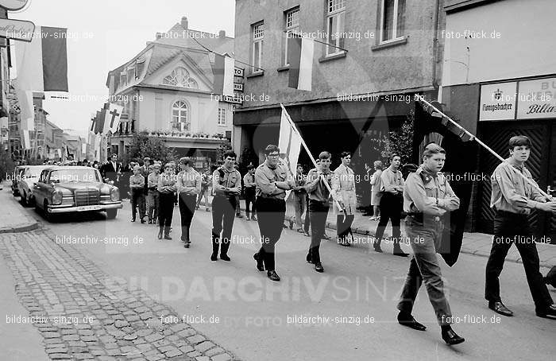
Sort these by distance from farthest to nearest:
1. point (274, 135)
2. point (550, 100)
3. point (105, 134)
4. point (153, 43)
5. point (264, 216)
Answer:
point (153, 43)
point (105, 134)
point (274, 135)
point (550, 100)
point (264, 216)

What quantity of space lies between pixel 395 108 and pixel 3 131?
3784 cm

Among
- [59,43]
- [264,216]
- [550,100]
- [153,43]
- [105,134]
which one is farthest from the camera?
[153,43]

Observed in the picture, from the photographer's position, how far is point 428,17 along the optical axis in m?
11.7

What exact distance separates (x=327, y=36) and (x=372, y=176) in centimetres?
543

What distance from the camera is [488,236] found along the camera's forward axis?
10.3 metres

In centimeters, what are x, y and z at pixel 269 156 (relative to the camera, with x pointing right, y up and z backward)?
(-13, 37, -676)

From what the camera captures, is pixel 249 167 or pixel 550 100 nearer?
pixel 550 100

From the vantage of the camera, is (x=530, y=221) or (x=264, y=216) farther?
(x=530, y=221)

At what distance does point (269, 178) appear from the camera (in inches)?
263

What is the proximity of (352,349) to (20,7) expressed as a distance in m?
11.2

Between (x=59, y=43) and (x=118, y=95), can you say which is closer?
(x=59, y=43)

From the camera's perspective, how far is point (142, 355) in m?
4.09

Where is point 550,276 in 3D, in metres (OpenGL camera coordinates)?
(3.68, -1.29, -6.01)

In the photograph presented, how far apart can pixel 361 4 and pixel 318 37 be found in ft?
6.87

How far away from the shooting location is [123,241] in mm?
9445

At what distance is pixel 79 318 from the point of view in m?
4.98

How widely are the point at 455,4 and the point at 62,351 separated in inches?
436

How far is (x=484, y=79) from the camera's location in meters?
10.5

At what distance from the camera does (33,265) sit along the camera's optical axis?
289 inches

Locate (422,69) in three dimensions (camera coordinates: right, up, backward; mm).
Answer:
(3835, 2948, -11820)

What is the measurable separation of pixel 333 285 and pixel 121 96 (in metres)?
38.8

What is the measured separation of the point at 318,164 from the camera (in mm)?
7918
